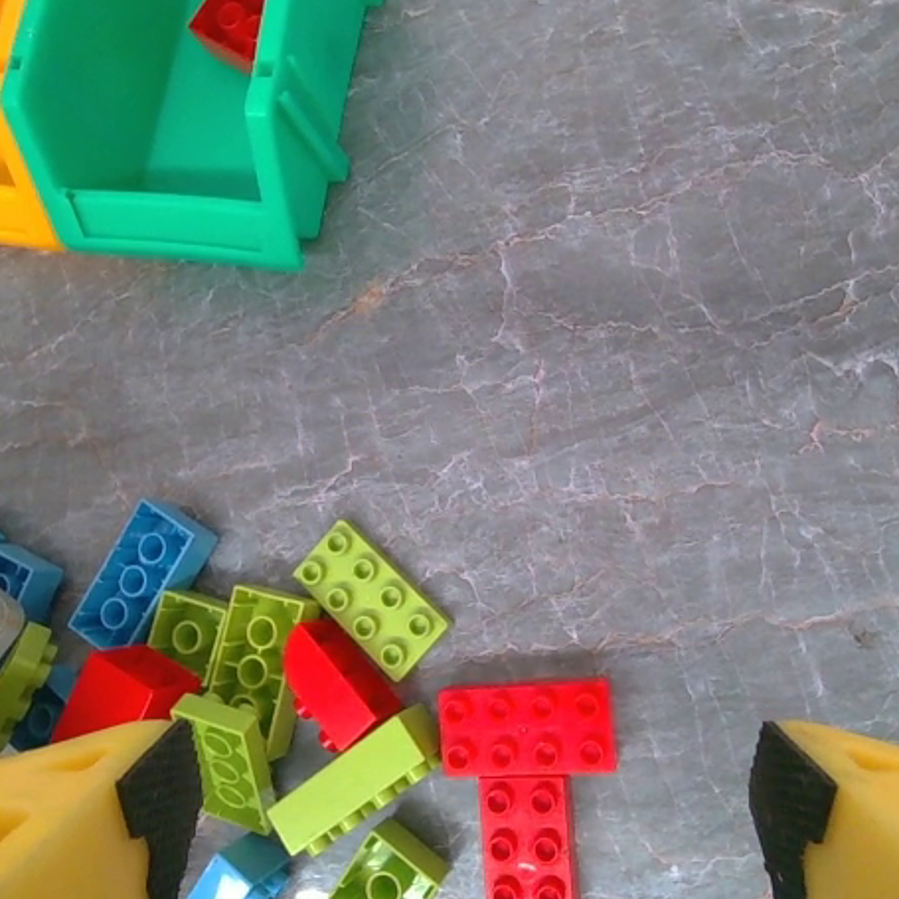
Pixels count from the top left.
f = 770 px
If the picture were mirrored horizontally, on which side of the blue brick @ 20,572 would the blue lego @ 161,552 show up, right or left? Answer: left
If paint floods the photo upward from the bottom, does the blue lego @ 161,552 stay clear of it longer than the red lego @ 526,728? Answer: yes
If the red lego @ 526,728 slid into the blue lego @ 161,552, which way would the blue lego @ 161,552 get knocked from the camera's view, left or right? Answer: left
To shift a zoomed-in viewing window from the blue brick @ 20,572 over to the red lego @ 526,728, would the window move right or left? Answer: right
